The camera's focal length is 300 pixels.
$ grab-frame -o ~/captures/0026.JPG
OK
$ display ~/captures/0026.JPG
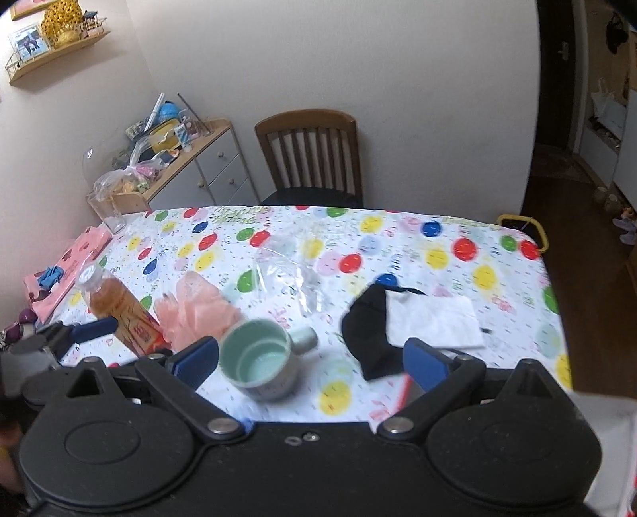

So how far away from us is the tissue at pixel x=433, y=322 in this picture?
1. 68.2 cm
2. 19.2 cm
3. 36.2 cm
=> 3
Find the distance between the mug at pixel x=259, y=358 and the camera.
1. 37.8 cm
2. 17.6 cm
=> 1
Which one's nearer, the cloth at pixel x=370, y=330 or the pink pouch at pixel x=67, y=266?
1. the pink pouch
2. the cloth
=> 2
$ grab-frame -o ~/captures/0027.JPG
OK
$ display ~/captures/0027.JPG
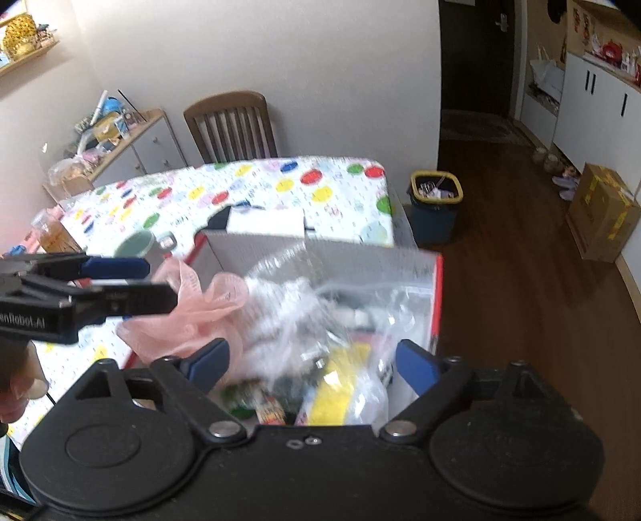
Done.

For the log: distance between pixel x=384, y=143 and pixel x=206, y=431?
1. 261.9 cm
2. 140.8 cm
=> 2
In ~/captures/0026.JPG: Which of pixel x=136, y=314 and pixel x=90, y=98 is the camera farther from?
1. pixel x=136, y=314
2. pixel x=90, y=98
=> 2
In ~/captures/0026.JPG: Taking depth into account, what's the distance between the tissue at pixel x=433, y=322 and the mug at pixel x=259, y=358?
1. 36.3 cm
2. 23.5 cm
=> 2
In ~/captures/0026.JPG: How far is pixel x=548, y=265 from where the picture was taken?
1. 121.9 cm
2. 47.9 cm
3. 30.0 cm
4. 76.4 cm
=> 1
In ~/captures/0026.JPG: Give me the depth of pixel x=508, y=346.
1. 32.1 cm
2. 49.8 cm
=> 1
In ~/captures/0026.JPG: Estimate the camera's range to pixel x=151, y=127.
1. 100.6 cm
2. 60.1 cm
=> 1
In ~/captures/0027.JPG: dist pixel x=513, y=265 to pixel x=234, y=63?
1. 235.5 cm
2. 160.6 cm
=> 2
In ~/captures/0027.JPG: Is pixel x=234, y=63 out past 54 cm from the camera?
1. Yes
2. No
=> 1
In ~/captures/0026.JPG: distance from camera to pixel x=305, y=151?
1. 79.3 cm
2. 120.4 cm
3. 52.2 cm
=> 2
